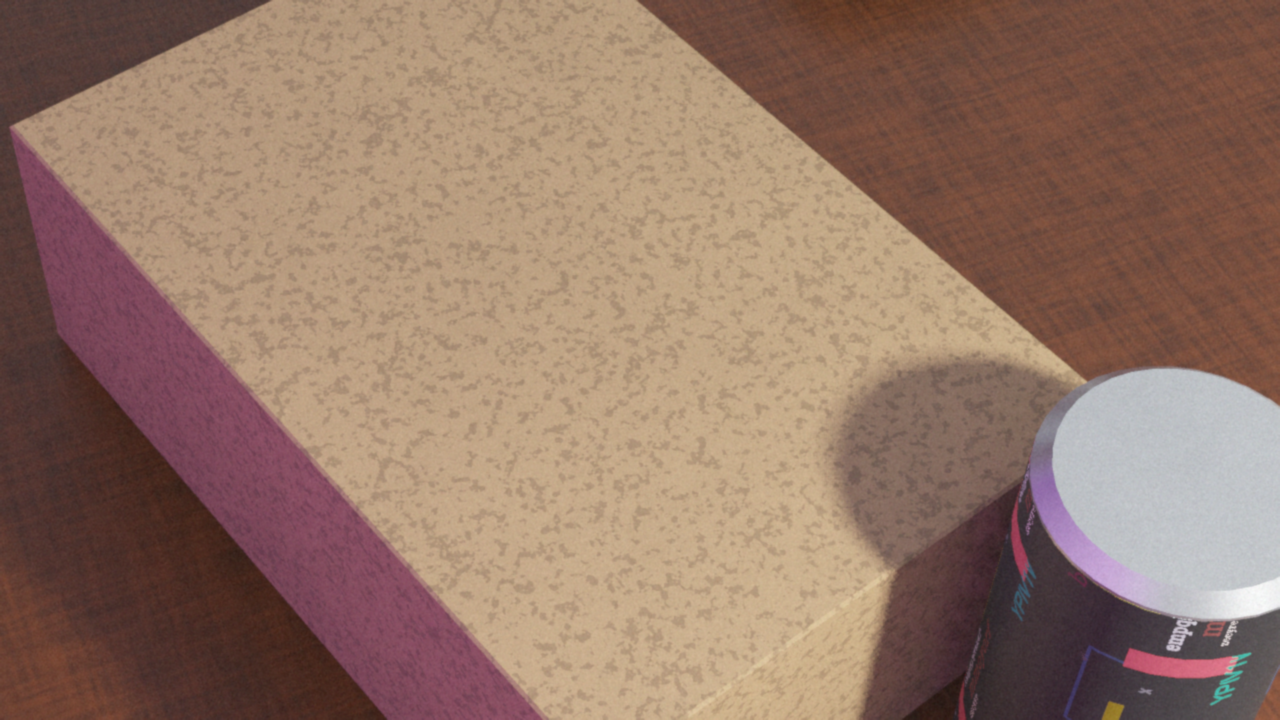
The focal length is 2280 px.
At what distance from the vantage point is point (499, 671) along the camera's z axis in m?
0.486

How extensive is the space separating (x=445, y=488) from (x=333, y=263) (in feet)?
0.242

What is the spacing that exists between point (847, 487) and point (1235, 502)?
0.293 feet

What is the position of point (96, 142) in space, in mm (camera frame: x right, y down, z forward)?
(-138, -55, 579)

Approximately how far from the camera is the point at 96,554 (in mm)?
600

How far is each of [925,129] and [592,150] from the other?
0.166 m

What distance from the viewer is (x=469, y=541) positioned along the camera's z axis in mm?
506

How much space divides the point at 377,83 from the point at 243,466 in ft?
0.355

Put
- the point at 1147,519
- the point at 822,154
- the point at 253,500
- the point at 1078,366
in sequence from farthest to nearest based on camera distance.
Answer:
the point at 822,154 > the point at 1078,366 > the point at 253,500 > the point at 1147,519

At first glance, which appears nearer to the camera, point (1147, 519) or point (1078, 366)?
point (1147, 519)

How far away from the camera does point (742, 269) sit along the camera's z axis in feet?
1.841

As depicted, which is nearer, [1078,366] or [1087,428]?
[1087,428]

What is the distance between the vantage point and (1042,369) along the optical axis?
54.5 cm

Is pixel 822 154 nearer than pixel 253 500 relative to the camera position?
No

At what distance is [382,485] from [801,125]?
9.76 inches

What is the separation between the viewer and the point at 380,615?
534mm

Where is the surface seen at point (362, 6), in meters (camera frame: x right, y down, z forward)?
(-0.075, -0.095, 0.616)

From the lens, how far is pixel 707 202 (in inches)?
22.64

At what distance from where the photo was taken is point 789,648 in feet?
1.622

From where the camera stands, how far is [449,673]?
514 mm

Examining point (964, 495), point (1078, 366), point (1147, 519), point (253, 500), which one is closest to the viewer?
point (1147, 519)

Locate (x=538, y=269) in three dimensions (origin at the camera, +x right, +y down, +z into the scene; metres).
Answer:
(-0.025, -0.022, 0.558)

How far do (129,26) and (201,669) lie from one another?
243 mm
